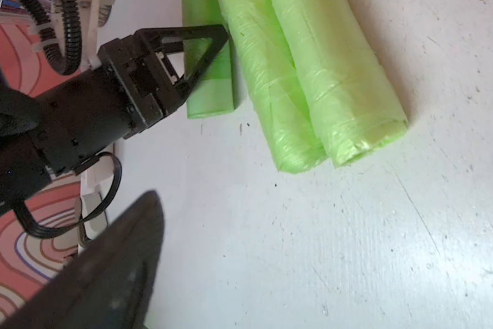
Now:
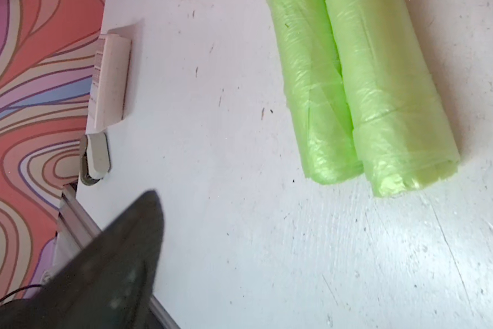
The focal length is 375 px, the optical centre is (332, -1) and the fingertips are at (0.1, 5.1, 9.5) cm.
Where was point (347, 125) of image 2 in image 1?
[305, 111]
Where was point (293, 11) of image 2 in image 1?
[246, 20]
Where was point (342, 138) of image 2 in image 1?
[302, 124]
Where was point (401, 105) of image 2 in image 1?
[345, 78]
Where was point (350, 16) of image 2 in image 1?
[293, 12]
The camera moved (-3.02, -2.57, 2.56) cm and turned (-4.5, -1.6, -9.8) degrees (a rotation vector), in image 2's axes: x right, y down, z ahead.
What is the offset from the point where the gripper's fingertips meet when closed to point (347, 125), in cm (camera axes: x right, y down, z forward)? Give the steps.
Match in image 1: (305, 111)
Lens distortion: small
With the camera's turn undone = (305, 111) rotated by (4.5, 1.6, 9.8) degrees = (300, 74)
Disparity in y = 74 - 125 = -51 px
Pixels from centre = 74 - (-1) = 75 px
Depth = (focal length · move down - pixels from centre · move ahead) / disparity = (375 · (-2.57) - 75 · 2.56) / (-51) = (-963.75 - 192) / (-51) = -1155.75 / (-51) = 22.7 cm
Right of the camera ≈ 0.9 cm
Down from the camera ≈ 7.1 cm
Offset = (right, down, depth) - fingertips = (0.9, 7.1, 22.7) - (0.1, 5.1, 9.5) = (0.8, 2.0, 13.2) cm
Between the fingers? no
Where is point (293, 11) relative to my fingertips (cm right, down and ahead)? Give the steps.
Match in image 1: (246, 20)
Lens distortion: small
With the camera's turn undone = (246, 20) rotated by (4.5, 1.6, 9.8) degrees = (257, -23)
Disparity in x = 257 - 293 = -36 px
Pixels from centre = 257 - 332 = -75 px
Depth = (focal length · move right - pixels from centre · move ahead) / disparity = (375 · (-3.02) - (-75) · 2.56) / (-36) = (-1132.5 - (-192)) / (-36) = -940.5 / (-36) = 26.1 cm
Right of the camera = (x - centre x) · depth / focal length = (293 - 332) · 26.1 / 375 = -2.7 cm
Down from the camera = (y - centre y) · depth / focal length = (11 - (-1)) · 26.1 / 375 = 0.8 cm
Offset = (right, down, depth) - fingertips = (-2.7, 0.8, 26.1) - (0.1, 5.1, 9.5) = (-2.8, -4.3, 16.6) cm
Between the fingers? no
